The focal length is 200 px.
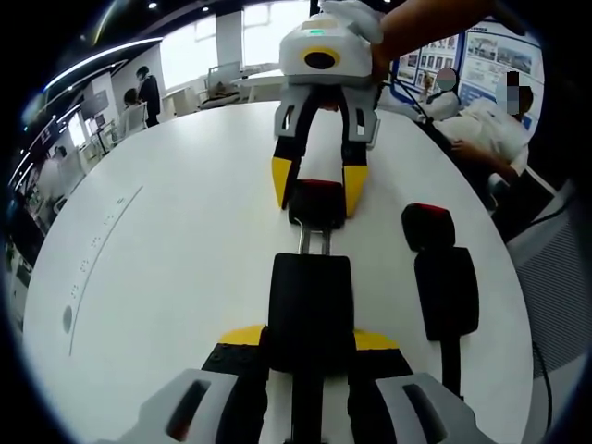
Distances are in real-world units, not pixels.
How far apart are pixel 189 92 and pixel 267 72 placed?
220.6cm

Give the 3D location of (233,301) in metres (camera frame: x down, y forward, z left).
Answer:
(0.048, 0.136, 0.054)

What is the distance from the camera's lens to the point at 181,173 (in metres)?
0.249

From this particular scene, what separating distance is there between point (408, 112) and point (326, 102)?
1.730 m

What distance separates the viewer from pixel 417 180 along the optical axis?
0.241 metres

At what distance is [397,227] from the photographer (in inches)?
7.28

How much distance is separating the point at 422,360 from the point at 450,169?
340mm

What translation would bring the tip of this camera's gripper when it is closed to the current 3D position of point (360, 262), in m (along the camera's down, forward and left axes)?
(-0.038, 0.044, -0.043)

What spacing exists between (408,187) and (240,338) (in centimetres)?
25.1

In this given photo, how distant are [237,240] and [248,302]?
0.061 metres

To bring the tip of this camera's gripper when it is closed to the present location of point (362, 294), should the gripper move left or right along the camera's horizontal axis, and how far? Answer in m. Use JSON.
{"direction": "right", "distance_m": 0.040}

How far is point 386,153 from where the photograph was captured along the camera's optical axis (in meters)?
0.287

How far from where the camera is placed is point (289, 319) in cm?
9.9

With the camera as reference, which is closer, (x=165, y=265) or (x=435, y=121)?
(x=165, y=265)

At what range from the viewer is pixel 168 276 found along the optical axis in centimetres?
14.5

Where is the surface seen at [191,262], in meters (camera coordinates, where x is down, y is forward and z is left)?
(0.022, 0.156, 0.104)

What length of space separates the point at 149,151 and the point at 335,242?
0.492 metres

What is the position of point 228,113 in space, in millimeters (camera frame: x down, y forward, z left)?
(-355, 443, 216)

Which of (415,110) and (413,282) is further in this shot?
(415,110)

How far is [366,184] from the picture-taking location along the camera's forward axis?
8.91 inches

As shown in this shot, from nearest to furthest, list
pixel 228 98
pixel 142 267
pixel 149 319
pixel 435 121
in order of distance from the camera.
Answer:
1. pixel 149 319
2. pixel 142 267
3. pixel 435 121
4. pixel 228 98

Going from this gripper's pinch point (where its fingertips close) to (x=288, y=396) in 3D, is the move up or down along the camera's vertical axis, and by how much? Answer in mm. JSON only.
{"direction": "down", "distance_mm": 42}

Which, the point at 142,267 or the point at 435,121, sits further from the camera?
the point at 435,121

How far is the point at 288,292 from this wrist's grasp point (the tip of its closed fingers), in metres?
0.032

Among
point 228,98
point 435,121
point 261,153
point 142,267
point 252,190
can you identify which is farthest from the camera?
point 228,98

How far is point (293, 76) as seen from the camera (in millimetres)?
138

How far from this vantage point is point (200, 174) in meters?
0.243
